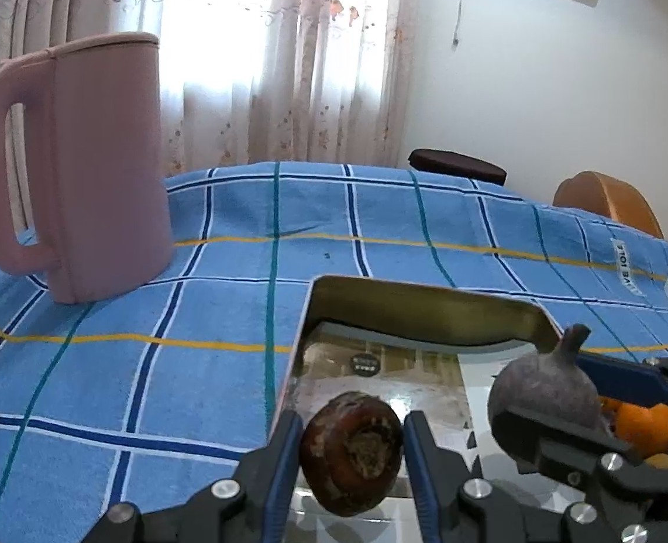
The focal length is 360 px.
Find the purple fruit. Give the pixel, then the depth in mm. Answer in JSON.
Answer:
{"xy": [544, 394], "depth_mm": 105}

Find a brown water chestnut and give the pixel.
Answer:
(353, 461)

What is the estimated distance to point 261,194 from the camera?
0.38 meters

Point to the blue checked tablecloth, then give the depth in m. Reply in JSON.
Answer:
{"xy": [129, 341], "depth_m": 0.209}

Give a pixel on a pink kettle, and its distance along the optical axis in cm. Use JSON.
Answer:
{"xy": [82, 165], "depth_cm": 21.2}

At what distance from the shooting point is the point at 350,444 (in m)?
0.10

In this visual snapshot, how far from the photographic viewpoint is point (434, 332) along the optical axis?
225mm

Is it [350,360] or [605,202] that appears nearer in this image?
[350,360]

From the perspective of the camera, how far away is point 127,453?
0.14 m

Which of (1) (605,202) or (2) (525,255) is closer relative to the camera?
(2) (525,255)

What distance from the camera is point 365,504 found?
0.319ft

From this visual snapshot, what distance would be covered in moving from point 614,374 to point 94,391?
27.0cm

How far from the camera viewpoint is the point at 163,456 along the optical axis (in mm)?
141

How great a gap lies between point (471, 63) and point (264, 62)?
5.474 feet

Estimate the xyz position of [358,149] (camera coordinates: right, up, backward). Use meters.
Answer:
(0.140, 0.735, -2.054)

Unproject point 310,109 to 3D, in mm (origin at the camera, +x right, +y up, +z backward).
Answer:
(-110, 727, -1481)

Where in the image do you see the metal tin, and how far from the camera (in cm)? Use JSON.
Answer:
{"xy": [422, 306], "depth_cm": 21.7}

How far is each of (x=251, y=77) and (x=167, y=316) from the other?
120.8cm

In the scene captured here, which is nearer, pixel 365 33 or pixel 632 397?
pixel 632 397

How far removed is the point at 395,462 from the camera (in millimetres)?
104

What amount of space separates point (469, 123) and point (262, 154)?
1.66m

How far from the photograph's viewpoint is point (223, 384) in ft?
0.61
